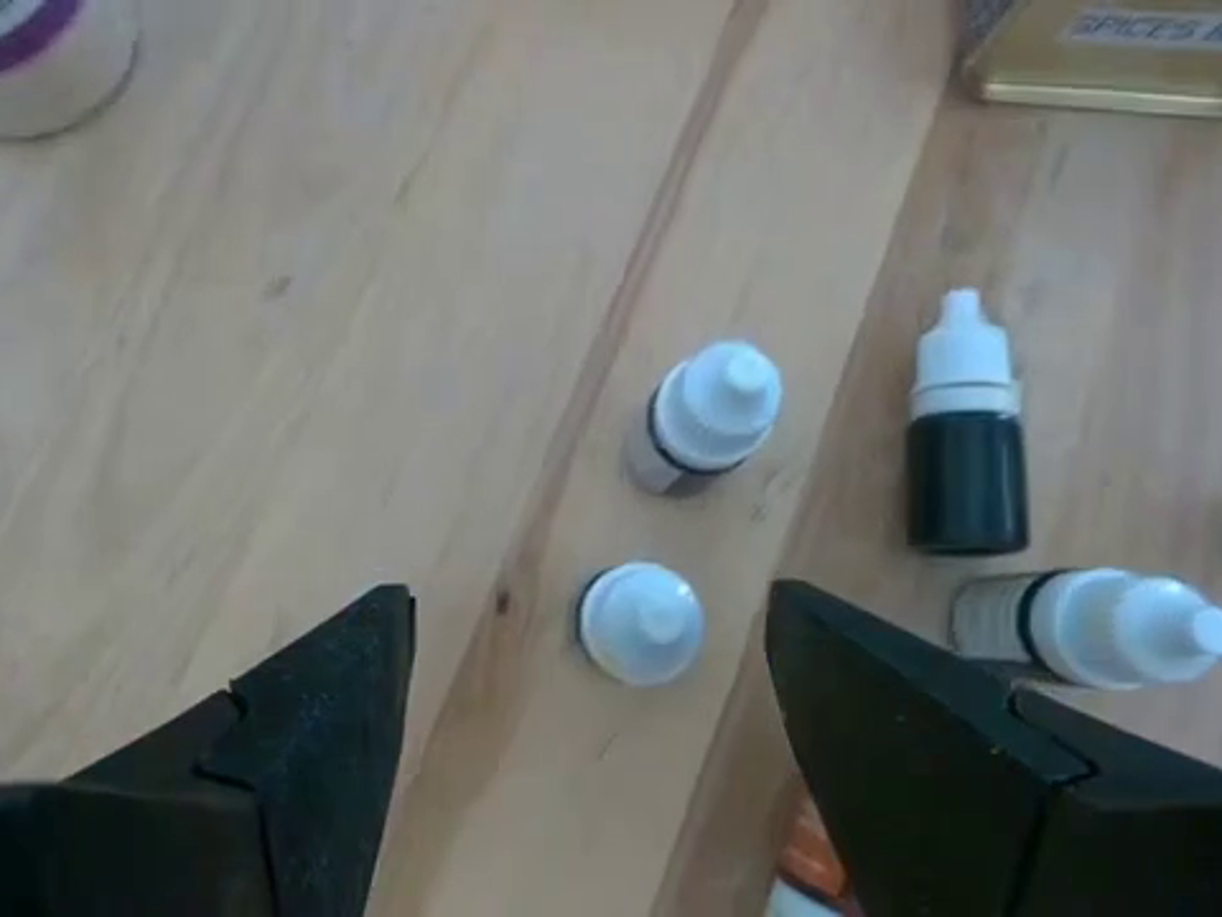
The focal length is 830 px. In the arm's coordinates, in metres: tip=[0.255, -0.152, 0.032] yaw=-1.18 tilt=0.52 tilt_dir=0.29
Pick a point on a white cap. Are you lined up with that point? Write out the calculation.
White cap: pixel (640, 602)
Spot straight below the gripper: (550, 610)
Offset right in the picture ~ 0.012 m
Offset up in the picture ~ 0.001 m
Picture right, in the arm's axes = (cos(yaw), sin(yaw)) = (cos(-1.18), sin(-1.18)) = (0.381, -0.925)
Picture up, in the arm's axes = (-sin(yaw), cos(yaw)) = (0.925, 0.381)
Move = offset right * picture right + offset up * picture up = 0.012 * (0.381, -0.925) + 0.001 * (0.925, 0.381) = (0.005, -0.011) m
Target = tip + move = (0.255, -0.152) + (0.005, -0.011) = (0.260, -0.163) m
Length of the move = sqrt(0.005**2 + (-0.011)**2) = 0.012 m
Lined up (within 0.02 m)? 0.012 < 0.02, so yes
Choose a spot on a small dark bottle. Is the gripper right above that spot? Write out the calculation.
Small dark bottle: pixel (968, 459)
Spot straight below the gripper: (550, 610)
Offset right in the picture ~ 0.072 m
Offset up in the picture ~ 0.025 m
Picture right, in the arm's axes = (cos(yaw), sin(yaw)) = (cos(-1.18), sin(-1.18)) = (0.381, -0.925)
Picture up, in the arm's axes = (-sin(yaw), cos(yaw)) = (0.925, 0.381)
Move = offset right * picture right + offset up * picture up = 0.072 * (0.381, -0.925) + 0.025 * (0.925, 0.381) = (0.051, -0.057) m
Target = tip + move = (0.255, -0.152) + (0.051, -0.057) = (0.306, -0.209) m
Length of the move = sqrt(0.051**2 + (-0.057)**2) = 0.076 m
Lined up (within 0.02 m)? 0.076 >= 0.02, so no
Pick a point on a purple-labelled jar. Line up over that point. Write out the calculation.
Purple-labelled jar: pixel (19, 62)
Spot straight below the gripper: (550, 610)
Offset right in the picture ~ -0.097 m
Offset up in the picture ~ 0.100 m
Picture right, in the arm's axes = (cos(yaw), sin(yaw)) = (cos(-1.18), sin(-1.18)) = (0.381, -0.925)
Picture up, in the arm's axes = (-sin(yaw), cos(yaw)) = (0.925, 0.381)
Move = offset right * picture right + offset up * picture up = -0.097 * (0.381, -0.925) + 0.100 * (0.925, 0.381) = (0.056, 0.128) m
Target = tip + move = (0.255, -0.152) + (0.056, 0.128) = (0.311, -0.024) m
Length of the move = sqrt(0.056**2 + 0.128**2) = 0.140 m
Lined up before the move (within 0.02 m)? 0.140 >= 0.02, so no
